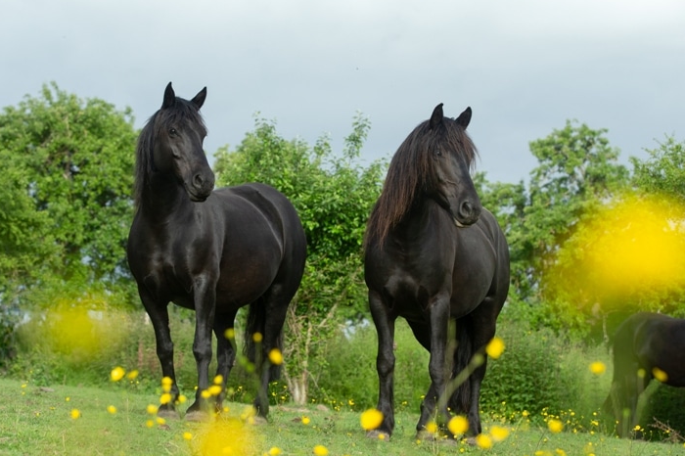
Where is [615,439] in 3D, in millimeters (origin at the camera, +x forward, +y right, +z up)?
(20820, 3382, -2629)

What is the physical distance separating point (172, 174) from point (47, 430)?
381cm

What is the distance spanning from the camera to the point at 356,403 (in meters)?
35.9

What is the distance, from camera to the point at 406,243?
1445cm

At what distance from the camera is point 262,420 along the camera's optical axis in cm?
1605

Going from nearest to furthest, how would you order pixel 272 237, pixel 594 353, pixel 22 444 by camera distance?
pixel 22 444 < pixel 272 237 < pixel 594 353

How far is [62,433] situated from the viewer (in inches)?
404

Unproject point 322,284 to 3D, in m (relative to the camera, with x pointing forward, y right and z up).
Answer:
(32.13, -0.39, -1.08)

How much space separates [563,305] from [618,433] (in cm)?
4832

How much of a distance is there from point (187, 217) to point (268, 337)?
3.72 meters

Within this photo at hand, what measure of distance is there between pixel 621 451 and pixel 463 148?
4.09 m

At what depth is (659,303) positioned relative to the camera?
74044mm

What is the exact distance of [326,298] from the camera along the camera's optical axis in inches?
1282

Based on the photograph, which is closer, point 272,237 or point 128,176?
point 272,237

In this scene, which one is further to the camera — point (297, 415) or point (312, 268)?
point (312, 268)

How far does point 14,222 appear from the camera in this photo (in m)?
51.7

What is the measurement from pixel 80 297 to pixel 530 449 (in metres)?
50.9

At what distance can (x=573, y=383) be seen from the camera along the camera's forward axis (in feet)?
116

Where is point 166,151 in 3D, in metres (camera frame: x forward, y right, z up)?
(14.36, -1.51, 0.66)

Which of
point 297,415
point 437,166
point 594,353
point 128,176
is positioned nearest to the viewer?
point 437,166

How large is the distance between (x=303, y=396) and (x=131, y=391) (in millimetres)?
3440

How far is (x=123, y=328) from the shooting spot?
41.5 m

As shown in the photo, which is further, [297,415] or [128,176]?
[128,176]
